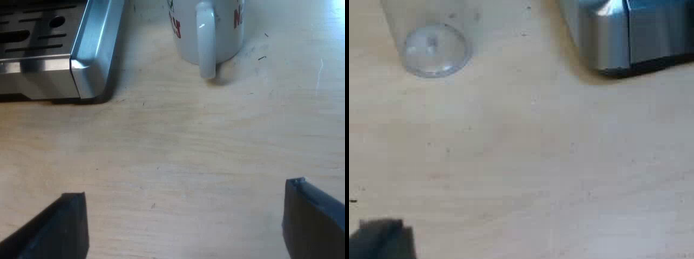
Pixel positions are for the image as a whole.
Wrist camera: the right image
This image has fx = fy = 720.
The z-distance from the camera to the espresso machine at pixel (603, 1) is 0.37 m.
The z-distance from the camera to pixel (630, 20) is 0.37 m.
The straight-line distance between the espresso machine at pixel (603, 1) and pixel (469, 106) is 0.09 m.
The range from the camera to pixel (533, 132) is 0.39 m.
